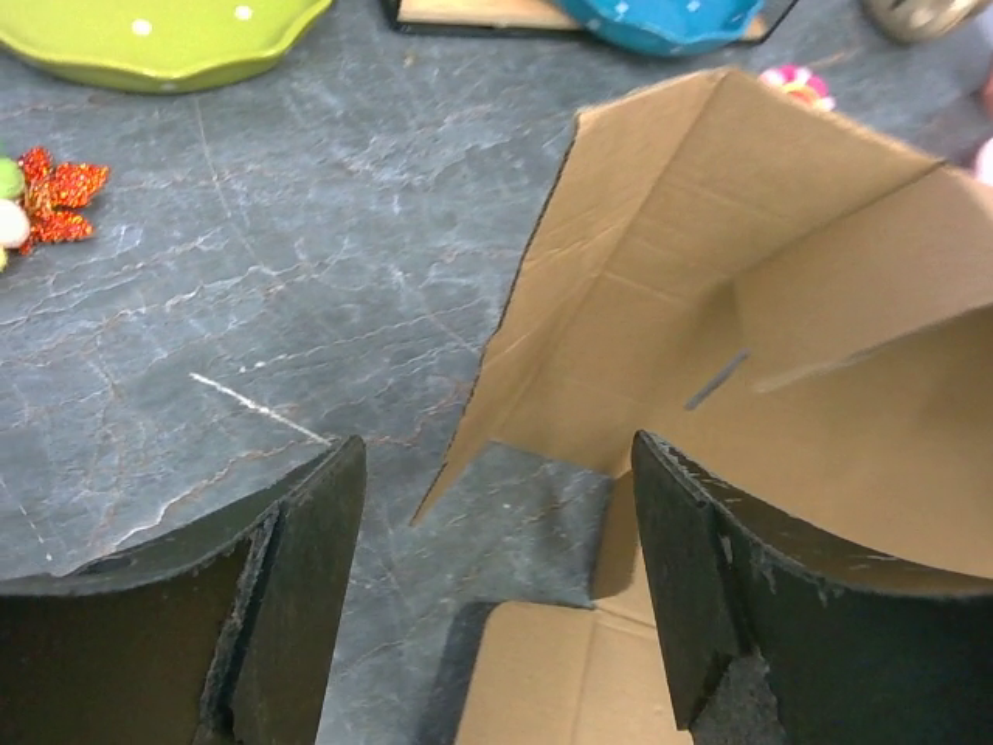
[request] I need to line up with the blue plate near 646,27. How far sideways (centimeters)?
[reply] right by 8.7
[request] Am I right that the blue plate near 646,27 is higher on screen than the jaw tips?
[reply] yes
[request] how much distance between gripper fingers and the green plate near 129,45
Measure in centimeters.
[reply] 27.6
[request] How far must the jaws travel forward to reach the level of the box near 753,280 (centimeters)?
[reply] 5.7
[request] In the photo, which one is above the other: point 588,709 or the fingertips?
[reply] the fingertips
